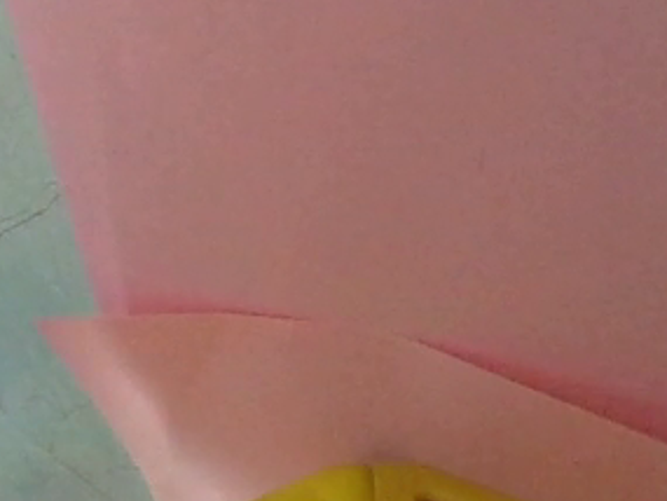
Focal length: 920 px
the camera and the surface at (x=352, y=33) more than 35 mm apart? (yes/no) Yes.
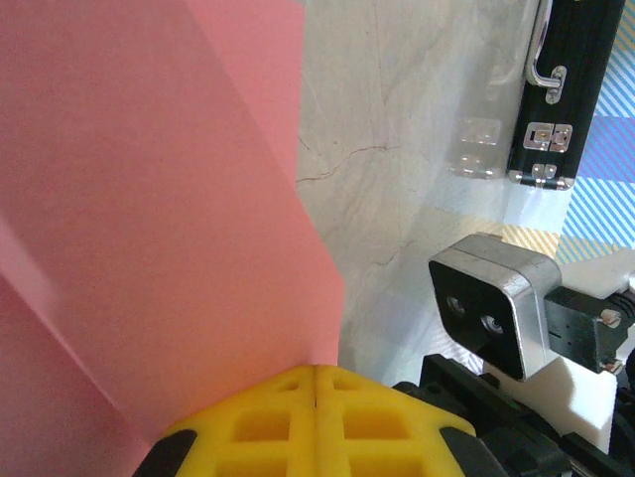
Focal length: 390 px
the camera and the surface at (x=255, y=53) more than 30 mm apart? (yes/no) Yes.
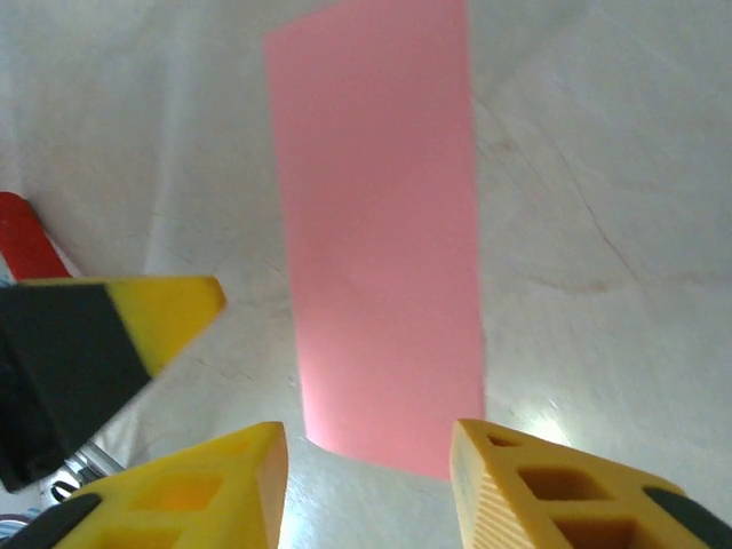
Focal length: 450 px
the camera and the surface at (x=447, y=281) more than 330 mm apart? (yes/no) No.
